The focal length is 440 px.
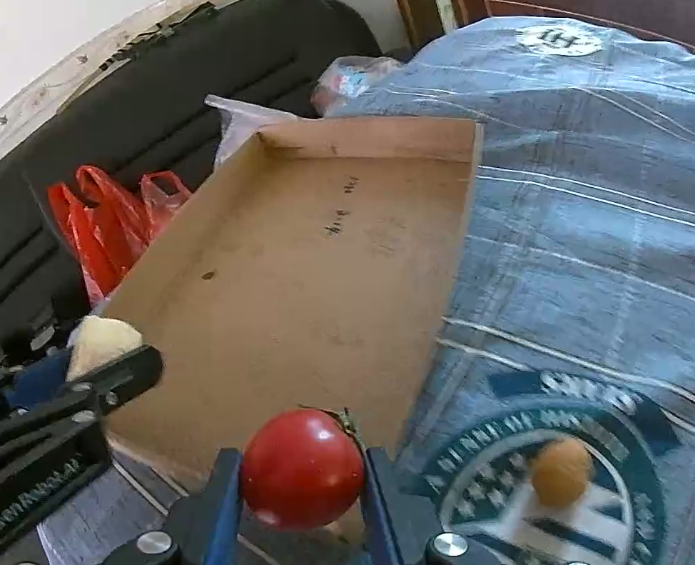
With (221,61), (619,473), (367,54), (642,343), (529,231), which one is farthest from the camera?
(367,54)

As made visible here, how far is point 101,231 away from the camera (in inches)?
35.25

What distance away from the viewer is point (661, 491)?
139 mm

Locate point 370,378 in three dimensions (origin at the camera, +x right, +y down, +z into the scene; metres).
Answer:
(0.012, 0.048, 0.220)

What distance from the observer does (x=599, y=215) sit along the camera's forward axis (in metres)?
0.261

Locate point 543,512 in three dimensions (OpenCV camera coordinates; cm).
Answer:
(8.5, 9.1, 15.2)

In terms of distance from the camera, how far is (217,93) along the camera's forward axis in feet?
3.480

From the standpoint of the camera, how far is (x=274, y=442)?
0.101 m

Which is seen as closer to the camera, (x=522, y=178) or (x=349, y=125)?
(x=522, y=178)

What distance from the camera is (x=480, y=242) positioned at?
274 mm

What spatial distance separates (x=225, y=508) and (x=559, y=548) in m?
0.139

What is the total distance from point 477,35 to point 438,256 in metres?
0.452

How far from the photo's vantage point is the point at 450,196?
1.012 ft

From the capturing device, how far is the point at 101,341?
0.165 m

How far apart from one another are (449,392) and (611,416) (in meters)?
0.081

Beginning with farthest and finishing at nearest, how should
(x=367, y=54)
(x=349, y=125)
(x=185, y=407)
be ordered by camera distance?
1. (x=367, y=54)
2. (x=349, y=125)
3. (x=185, y=407)

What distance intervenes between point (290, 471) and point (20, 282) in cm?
115.8

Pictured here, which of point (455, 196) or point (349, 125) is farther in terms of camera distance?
point (349, 125)

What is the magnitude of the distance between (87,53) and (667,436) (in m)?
1.444

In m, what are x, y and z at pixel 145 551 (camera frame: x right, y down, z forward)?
(-0.036, 0.048, 0.063)

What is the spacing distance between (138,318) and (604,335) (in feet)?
0.952

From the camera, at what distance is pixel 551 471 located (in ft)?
0.486

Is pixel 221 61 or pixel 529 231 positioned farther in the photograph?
pixel 221 61
